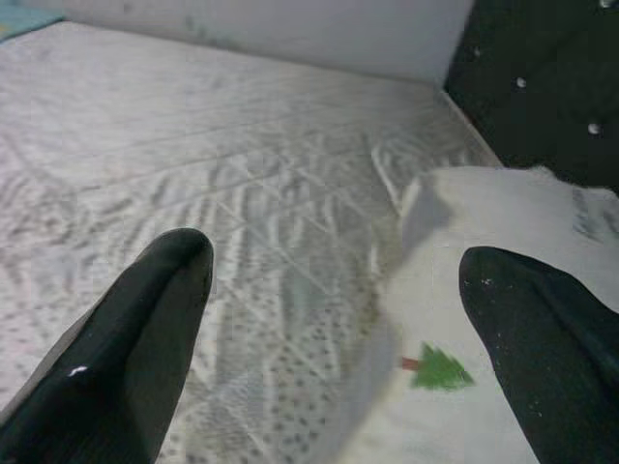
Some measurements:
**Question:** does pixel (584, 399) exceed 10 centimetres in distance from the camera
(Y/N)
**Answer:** N

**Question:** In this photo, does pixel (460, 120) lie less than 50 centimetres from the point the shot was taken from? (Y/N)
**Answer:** N

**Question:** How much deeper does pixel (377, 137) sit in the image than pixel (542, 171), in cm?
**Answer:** Roughly 32.4 centimetres

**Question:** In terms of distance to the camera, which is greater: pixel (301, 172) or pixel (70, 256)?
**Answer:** Pixel (301, 172)

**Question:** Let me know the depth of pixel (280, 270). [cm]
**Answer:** Roughly 54.2 centimetres

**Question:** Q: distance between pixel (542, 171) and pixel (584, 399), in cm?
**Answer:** Roughly 64.2 centimetres

